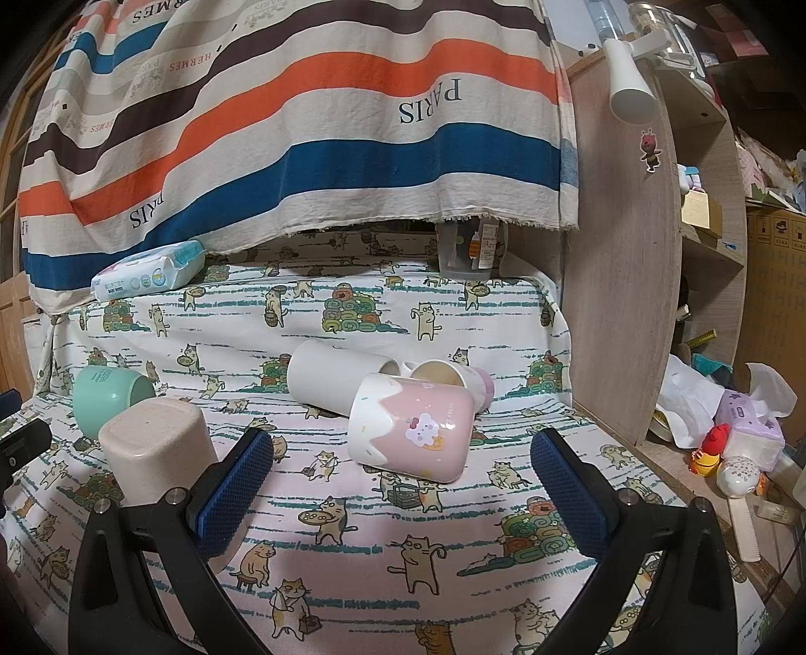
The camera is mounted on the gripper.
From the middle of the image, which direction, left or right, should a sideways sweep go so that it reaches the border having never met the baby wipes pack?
right
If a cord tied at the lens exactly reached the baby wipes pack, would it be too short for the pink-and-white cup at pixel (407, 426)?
no
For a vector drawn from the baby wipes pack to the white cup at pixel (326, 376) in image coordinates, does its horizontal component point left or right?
right
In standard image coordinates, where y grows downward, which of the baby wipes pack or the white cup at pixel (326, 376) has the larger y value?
the white cup
